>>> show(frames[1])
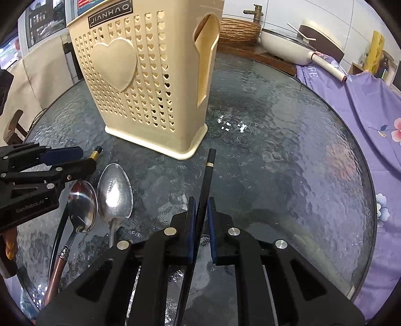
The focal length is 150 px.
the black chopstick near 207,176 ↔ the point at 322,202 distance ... 14.4 centimetres
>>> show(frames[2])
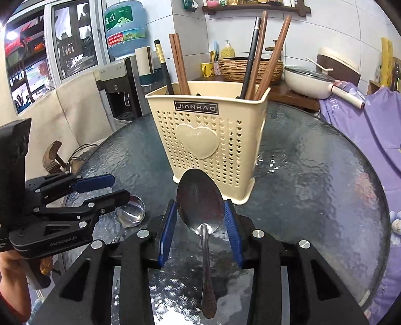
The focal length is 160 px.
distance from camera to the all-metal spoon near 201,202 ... 12.4 centimetres
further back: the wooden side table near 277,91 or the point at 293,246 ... the wooden side table near 277,91
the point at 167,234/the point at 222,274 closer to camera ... the point at 167,234
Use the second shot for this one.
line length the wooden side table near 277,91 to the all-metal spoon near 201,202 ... 76.2 centimetres
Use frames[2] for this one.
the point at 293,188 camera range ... 23.8 centimetres
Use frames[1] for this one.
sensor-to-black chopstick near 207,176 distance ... 14.1 centimetres
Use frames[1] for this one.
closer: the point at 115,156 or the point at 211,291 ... the point at 211,291
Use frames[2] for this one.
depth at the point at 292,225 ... 18.8 centimetres
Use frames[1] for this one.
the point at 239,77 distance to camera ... 30.9 centimetres
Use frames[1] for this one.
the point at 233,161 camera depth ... 16.4 centimetres
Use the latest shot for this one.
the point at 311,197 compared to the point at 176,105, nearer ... the point at 176,105
